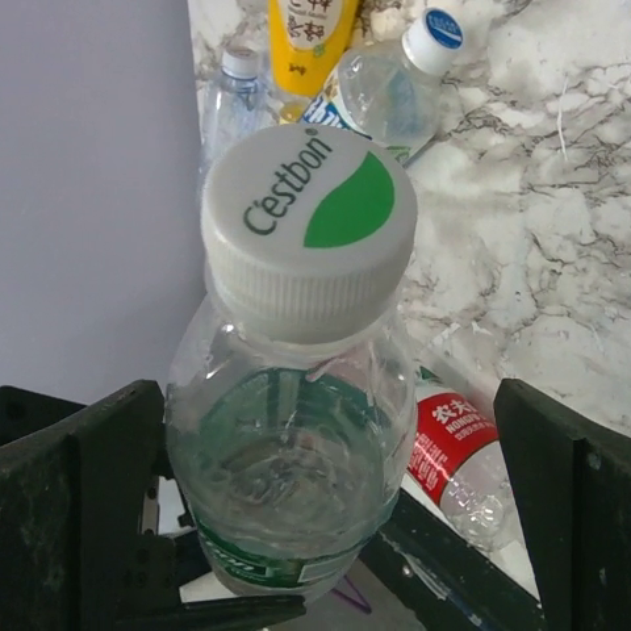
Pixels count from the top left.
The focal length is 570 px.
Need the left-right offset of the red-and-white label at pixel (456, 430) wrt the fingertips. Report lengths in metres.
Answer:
right 0.07 metres
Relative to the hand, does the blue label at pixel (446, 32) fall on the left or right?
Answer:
right
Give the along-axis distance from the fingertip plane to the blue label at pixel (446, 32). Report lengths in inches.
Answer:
roughly 9 inches
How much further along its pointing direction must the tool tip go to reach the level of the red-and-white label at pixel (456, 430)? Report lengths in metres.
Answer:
roughly 0.09 metres
